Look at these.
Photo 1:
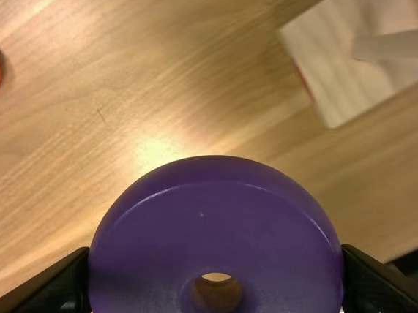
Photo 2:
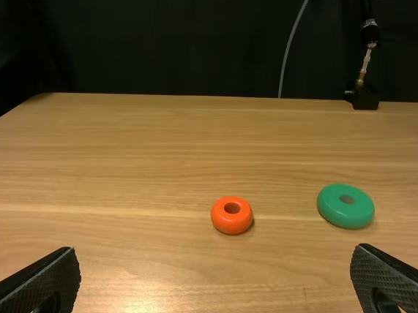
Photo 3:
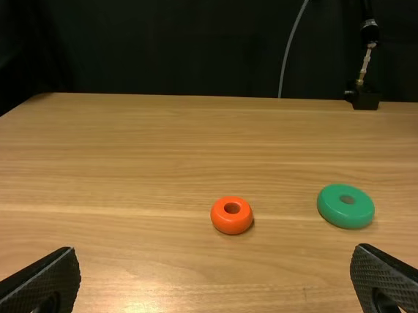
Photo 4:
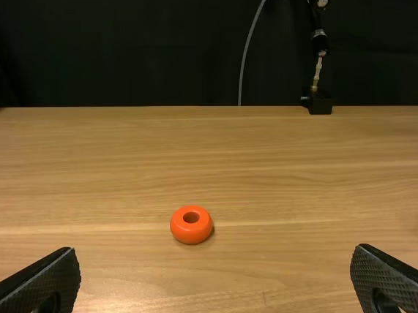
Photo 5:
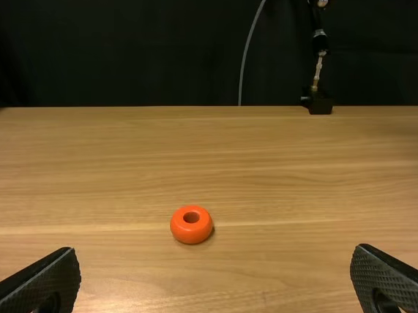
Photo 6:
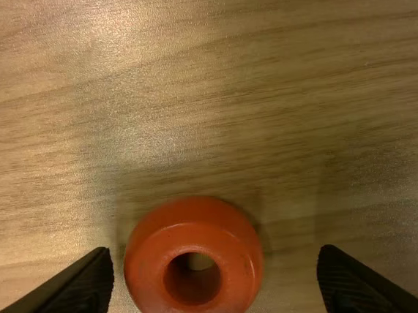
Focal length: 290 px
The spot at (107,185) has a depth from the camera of 3.8 inches.
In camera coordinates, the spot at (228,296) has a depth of 3.2 inches.
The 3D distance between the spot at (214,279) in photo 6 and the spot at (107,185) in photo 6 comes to 1.8 inches.
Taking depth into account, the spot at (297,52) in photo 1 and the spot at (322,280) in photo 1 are 6.5 inches apart.
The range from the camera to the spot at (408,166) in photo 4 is 16.6 inches.
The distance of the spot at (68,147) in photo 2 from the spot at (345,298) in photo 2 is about 15.7 inches.
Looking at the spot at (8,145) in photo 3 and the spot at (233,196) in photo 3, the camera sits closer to the spot at (233,196) in photo 3.
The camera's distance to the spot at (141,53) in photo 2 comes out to 26.0 inches.
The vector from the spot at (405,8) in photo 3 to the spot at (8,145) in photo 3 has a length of 31.6 inches.
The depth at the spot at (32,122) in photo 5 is 20.8 inches.
